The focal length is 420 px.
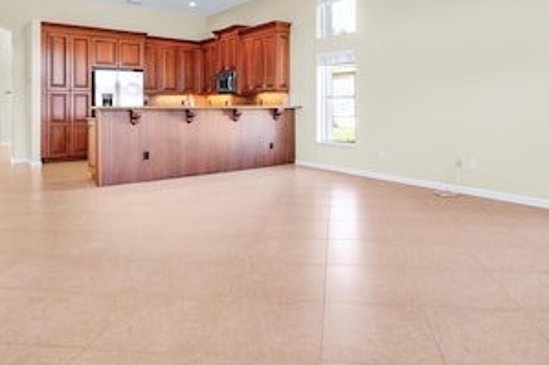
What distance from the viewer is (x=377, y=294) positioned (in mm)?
2546

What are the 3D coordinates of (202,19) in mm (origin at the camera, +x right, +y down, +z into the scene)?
(-1695, -3961, 9535)

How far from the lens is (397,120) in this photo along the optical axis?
5.64 m

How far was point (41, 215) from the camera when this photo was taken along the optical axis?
4.40 metres

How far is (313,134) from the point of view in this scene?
713 cm

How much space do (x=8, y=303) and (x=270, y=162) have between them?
5169 millimetres

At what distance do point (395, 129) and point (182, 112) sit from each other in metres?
3.19

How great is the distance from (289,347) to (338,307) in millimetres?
451

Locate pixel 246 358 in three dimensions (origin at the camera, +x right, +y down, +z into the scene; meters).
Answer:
(-0.10, 0.72, 2.00)

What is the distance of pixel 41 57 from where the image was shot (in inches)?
301

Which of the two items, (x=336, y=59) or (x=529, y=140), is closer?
(x=529, y=140)

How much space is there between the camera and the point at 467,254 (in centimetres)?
314

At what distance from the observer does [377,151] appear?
6.04 meters

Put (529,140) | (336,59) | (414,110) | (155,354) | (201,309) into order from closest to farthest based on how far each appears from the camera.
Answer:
(155,354), (201,309), (529,140), (414,110), (336,59)

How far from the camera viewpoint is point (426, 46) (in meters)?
5.09

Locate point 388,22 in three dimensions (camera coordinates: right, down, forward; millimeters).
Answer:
(1632, -2294, 5514)

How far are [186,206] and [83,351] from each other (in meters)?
2.64

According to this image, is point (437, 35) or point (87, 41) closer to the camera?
point (437, 35)

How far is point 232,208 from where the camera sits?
180 inches

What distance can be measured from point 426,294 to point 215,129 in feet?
15.9

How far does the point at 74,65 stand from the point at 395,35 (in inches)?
239

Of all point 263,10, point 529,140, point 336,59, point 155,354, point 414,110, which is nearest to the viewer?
point 155,354

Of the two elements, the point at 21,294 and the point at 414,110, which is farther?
the point at 414,110
